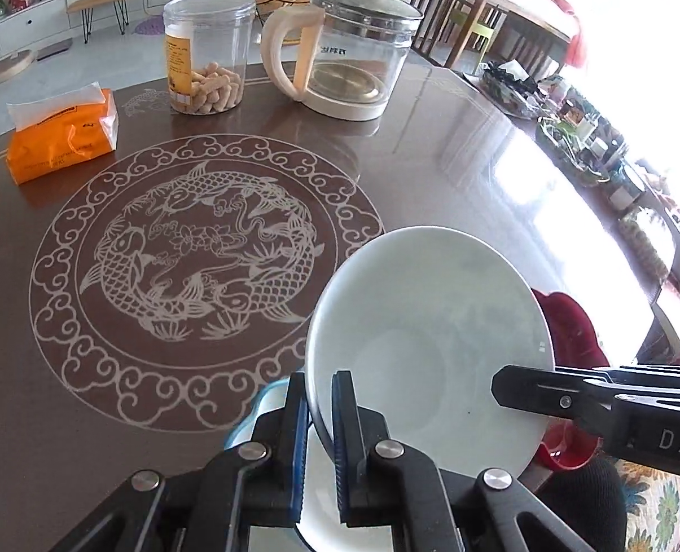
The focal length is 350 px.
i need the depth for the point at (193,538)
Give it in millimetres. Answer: 45 mm
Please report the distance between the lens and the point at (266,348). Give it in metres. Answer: 0.267 m
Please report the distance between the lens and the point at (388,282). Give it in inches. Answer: 5.9 in
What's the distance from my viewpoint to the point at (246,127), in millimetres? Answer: 406 mm
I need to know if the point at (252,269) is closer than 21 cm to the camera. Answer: no
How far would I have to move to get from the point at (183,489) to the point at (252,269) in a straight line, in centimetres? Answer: 25.0 cm
